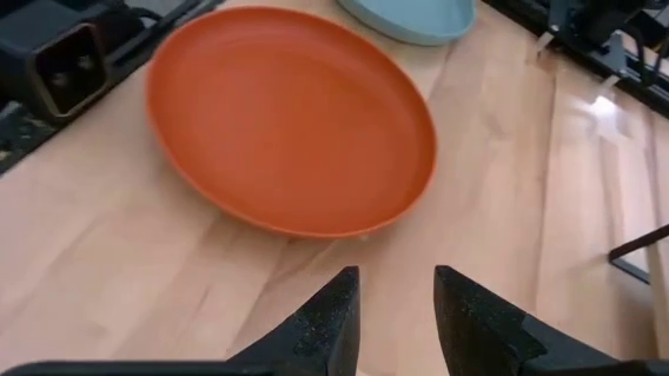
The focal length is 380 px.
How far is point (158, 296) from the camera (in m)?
0.20
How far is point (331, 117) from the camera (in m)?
0.29
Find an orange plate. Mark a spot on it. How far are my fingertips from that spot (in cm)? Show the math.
Where the fingertips would meet: pixel (402, 279), depth ≈ 10.9 cm
Orange plate: pixel (292, 118), depth ≈ 27.4 cm
Ahead = object depth - fingertip depth = 27.4 - 10.9 = 16.5 cm
Right of the fingertips ≈ -6.3 cm
Down from the fingertips ≈ -8.7 cm
Distance = √(ahead² + right² + down²) = √(16.5² + (-6.3)² + (-8.7)²) = 19.7 cm
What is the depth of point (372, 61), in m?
0.31
